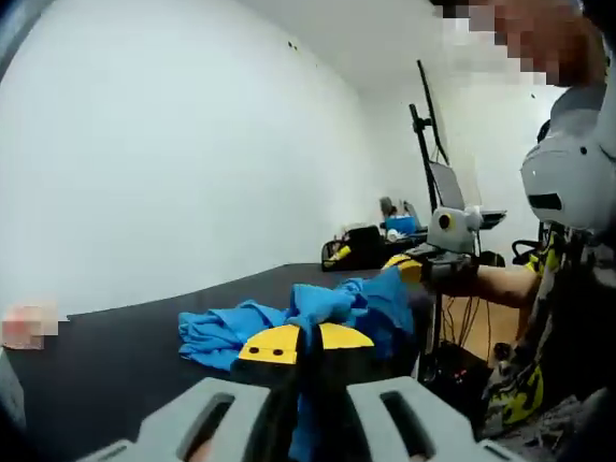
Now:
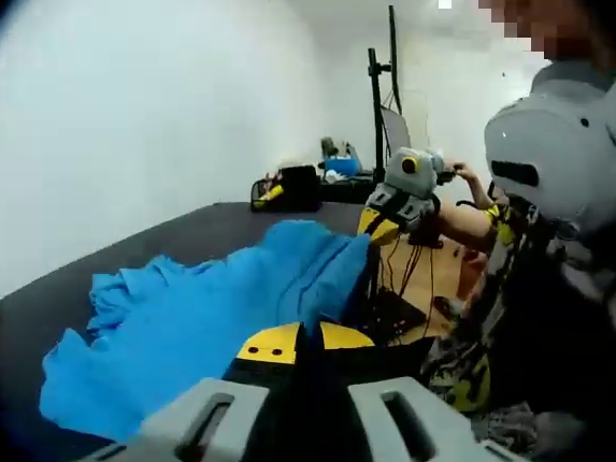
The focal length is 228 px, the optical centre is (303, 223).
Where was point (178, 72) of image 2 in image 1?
[246, 143]
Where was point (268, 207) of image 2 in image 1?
[337, 267]
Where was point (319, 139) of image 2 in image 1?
[378, 199]
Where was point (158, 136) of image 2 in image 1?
[233, 201]
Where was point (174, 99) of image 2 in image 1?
[245, 167]
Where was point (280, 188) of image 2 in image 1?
[347, 249]
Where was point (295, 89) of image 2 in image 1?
[350, 154]
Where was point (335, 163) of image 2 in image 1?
[395, 222]
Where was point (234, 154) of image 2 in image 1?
[301, 219]
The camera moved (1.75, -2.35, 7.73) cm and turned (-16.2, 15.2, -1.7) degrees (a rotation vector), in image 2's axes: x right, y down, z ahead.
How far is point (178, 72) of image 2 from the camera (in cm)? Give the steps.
Match in image 1: (246, 143)
Lens distortion: too large to triangulate
Estimated depth ~ 63.7 cm
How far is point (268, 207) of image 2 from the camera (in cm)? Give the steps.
Match in image 1: (337, 267)
Lens distortion: small
With the camera's turn undone = (337, 267) rotated by (16.2, -15.2, 1.7) degrees = (275, 202)
Shift in x = 275 - 268 = 7 px, too small to triangulate
Estimated depth ~ 76.1 cm
